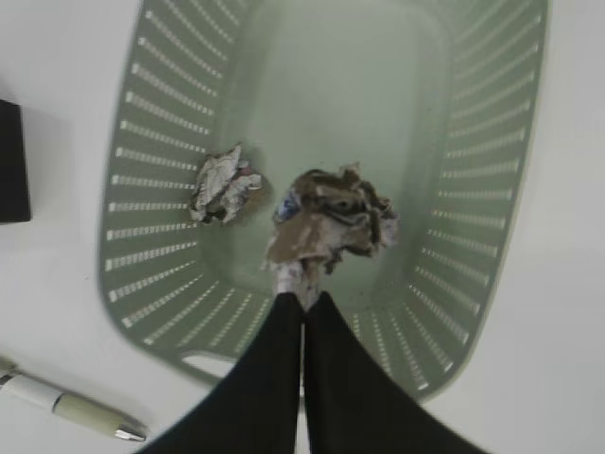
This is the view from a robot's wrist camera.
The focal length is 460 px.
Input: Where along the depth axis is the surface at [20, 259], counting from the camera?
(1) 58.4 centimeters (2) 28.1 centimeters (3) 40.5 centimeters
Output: 2
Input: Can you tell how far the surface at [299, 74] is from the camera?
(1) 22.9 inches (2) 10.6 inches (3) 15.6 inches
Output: 2
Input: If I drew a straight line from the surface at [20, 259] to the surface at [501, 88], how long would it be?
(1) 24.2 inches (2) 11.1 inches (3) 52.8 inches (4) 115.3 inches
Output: 2
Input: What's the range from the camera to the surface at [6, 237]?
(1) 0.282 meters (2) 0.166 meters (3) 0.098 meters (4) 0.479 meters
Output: 1
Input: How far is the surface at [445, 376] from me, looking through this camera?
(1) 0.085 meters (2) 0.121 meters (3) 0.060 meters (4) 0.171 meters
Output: 4
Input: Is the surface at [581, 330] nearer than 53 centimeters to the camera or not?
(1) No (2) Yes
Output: 2
